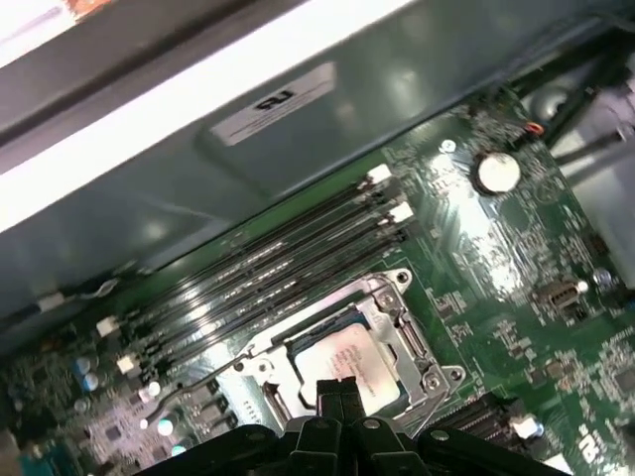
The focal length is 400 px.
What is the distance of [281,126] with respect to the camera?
0.342 feet

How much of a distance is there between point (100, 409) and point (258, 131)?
0.182m

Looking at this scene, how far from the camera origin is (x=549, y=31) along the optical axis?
0.161 meters

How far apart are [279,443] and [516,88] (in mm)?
212

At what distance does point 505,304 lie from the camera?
0.645 feet

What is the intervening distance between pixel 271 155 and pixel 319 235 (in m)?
0.078

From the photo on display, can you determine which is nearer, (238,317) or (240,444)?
(240,444)

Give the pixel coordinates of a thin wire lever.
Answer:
(193,385)

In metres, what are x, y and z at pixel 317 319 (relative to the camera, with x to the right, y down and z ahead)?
(0.001, 0.039, 0.196)

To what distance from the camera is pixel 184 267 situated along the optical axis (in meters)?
0.200

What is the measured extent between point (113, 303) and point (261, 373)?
84mm

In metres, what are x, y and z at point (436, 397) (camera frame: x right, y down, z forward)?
(0.059, 0.076, 0.192)

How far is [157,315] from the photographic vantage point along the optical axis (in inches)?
7.83

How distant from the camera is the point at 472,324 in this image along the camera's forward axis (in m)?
0.197

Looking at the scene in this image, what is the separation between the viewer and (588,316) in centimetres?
19.5

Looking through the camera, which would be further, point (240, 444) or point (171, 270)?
point (171, 270)

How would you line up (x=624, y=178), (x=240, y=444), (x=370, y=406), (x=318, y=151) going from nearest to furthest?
(x=240, y=444)
(x=318, y=151)
(x=370, y=406)
(x=624, y=178)

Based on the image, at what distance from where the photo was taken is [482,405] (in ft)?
0.631
